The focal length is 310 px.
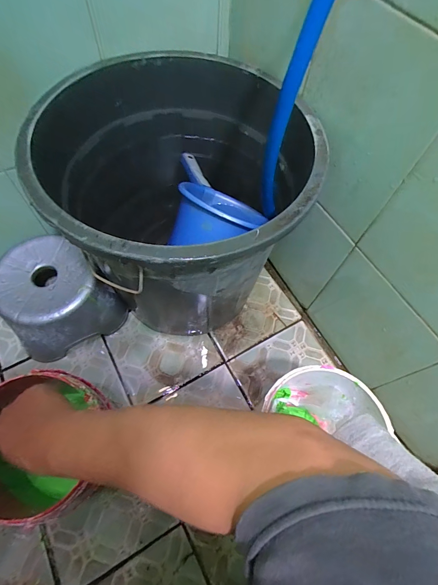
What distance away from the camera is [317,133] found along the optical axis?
421 millimetres

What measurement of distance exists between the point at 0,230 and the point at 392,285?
82.0 centimetres

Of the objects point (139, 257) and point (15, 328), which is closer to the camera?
point (139, 257)

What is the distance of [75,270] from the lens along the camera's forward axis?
1.950 feet

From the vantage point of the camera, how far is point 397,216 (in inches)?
15.90

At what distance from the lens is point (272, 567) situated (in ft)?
0.450

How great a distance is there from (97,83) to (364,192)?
463 millimetres

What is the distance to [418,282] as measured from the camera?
41.4cm

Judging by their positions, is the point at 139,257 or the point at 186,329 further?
the point at 186,329

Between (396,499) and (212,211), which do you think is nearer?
(396,499)

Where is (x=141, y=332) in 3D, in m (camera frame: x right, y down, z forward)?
(-0.170, 0.089, 0.684)

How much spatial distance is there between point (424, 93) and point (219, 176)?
393 mm

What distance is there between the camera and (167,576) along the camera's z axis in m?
0.493

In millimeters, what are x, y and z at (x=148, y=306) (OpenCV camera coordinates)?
(-136, 28, 594)

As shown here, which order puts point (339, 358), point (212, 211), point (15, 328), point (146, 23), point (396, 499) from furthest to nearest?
1. point (339, 358)
2. point (15, 328)
3. point (146, 23)
4. point (212, 211)
5. point (396, 499)

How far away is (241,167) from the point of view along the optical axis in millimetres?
605

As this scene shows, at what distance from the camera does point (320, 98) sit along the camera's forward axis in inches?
17.12

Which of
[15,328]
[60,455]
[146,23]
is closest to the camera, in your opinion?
[60,455]

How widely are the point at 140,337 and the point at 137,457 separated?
0.476m

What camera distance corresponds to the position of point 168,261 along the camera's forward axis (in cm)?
31.5

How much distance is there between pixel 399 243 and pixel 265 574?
0.402 metres

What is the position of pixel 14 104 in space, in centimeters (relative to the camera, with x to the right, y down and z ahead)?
(-39.1, -35.8, 59.8)

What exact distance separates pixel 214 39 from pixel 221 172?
0.214 meters
